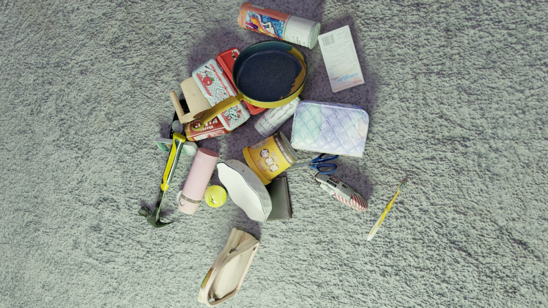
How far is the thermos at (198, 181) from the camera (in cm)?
117.7
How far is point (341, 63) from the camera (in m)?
1.017
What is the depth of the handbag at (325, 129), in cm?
102.2
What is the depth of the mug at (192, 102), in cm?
113.7
